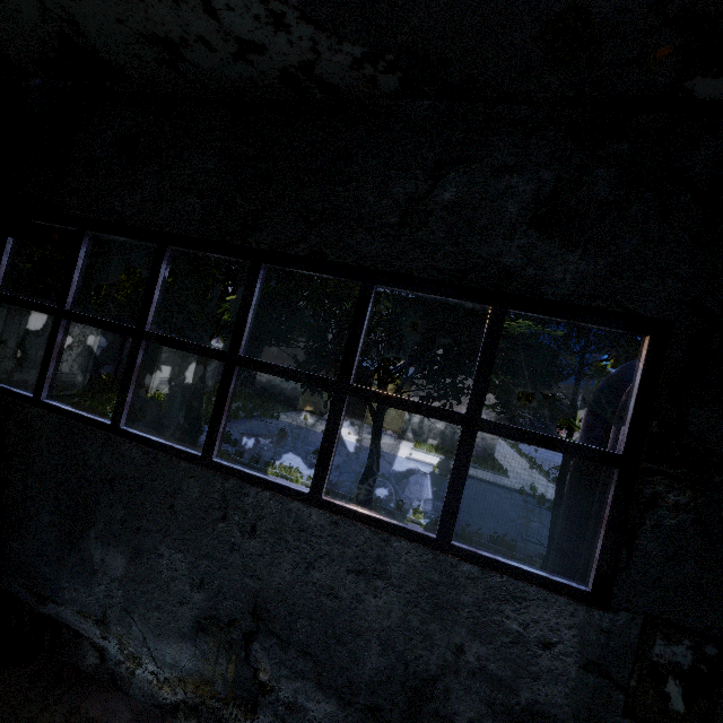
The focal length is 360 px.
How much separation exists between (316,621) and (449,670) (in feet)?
4.18

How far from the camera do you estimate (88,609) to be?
415 cm

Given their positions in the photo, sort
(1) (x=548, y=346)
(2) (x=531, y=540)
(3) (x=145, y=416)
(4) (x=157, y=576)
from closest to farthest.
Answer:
1. (4) (x=157, y=576)
2. (1) (x=548, y=346)
3. (2) (x=531, y=540)
4. (3) (x=145, y=416)

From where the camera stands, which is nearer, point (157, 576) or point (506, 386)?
point (157, 576)

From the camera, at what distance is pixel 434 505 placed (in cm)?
1321

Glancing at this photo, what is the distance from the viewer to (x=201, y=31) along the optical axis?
354 centimetres

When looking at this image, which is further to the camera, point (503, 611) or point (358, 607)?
point (358, 607)

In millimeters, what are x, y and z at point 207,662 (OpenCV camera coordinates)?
(-1606, 3136, 3766)

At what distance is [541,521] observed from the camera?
47.8 ft

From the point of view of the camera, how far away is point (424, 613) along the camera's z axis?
10.9ft

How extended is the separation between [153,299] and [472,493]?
15573mm

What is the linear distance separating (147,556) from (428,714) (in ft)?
10.6

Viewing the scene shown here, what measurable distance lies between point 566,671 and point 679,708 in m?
0.80

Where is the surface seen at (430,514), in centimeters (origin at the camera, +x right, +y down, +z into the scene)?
(234, 516, 1219)

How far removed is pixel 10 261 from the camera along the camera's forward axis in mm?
5062

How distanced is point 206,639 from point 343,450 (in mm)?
14643

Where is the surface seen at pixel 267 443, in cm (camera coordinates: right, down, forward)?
(-418, 362, 1600)

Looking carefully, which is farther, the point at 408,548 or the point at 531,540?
the point at 531,540

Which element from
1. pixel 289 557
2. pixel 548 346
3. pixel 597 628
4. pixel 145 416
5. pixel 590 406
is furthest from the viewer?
pixel 145 416

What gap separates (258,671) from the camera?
143 inches

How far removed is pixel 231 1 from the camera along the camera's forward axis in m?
3.15

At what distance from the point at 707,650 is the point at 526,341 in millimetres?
6661

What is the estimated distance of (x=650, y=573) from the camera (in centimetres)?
295
